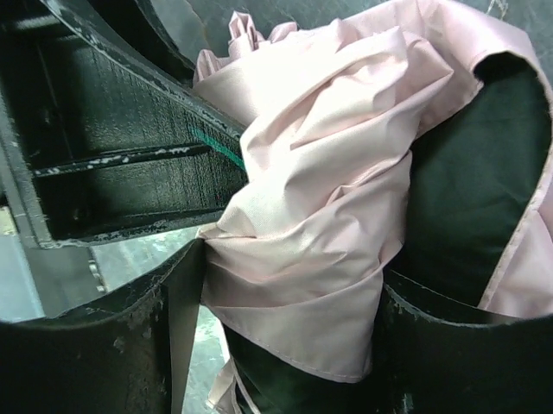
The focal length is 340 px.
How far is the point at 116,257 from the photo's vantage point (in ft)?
0.844

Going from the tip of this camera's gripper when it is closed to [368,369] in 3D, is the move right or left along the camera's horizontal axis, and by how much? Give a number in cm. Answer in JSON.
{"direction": "right", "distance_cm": 3.1}

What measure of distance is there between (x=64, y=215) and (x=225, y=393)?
0.089 meters

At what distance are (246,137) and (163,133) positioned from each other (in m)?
0.026

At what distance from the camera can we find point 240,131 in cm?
9.9

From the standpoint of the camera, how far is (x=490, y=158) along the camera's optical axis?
8.3 centimetres

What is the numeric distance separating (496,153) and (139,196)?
101mm

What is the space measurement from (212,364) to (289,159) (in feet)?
0.571

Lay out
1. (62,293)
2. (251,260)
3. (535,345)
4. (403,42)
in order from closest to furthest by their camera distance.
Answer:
1. (535,345)
2. (403,42)
3. (251,260)
4. (62,293)

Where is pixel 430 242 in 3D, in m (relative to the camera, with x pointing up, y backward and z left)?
(-0.010, -0.093, -0.043)

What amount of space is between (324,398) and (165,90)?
10.5 centimetres

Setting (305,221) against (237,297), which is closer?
(305,221)

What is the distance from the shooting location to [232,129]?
0.098 meters

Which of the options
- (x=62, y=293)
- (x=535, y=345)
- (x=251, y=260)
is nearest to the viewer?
(x=535, y=345)

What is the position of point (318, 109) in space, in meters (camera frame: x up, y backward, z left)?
(0.026, -0.089, -0.011)

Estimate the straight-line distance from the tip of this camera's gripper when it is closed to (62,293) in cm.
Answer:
25.8

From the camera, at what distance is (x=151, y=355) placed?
3.28 inches

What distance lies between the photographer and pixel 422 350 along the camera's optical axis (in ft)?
0.215

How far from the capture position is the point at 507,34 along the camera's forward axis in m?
0.079

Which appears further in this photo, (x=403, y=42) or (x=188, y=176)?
(x=188, y=176)

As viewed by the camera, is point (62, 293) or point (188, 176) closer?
point (188, 176)

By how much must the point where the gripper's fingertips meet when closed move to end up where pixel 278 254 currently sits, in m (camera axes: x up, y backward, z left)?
(0.004, 0.052, -0.003)

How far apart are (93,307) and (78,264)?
0.803 feet

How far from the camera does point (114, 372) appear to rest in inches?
2.54

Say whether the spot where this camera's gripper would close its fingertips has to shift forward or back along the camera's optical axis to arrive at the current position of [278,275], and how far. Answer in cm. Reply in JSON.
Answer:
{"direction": "back", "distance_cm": 4.9}

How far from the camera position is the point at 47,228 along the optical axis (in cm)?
9.6

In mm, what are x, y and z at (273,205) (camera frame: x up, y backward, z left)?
(1, -93, 0)
